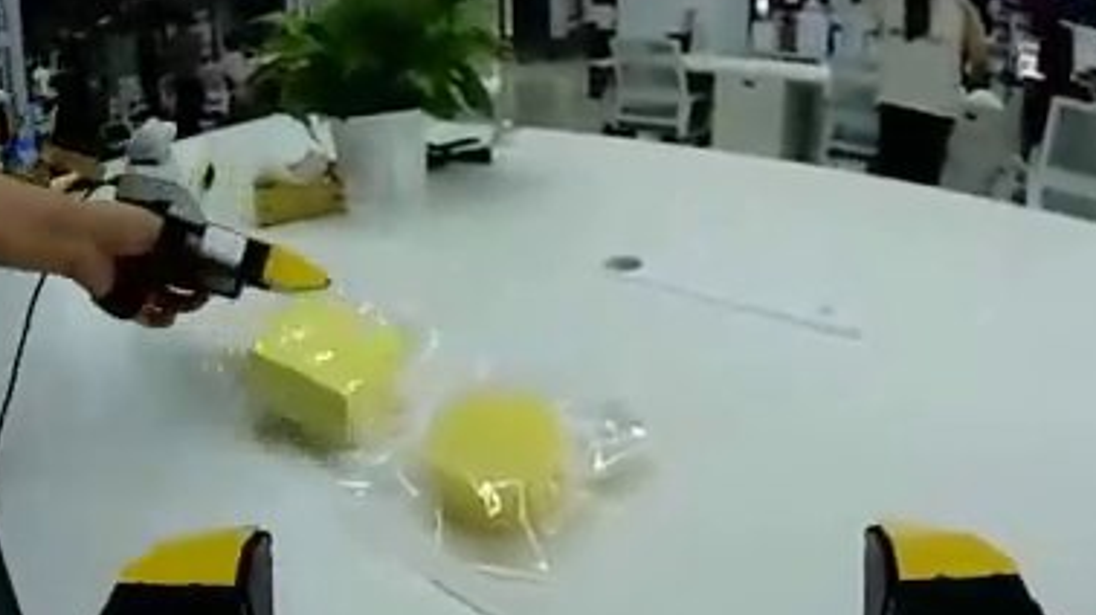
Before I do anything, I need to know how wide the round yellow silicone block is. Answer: about 7.6 cm
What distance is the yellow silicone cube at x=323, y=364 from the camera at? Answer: about 38.2 cm
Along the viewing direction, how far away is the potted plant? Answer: about 77.8 cm
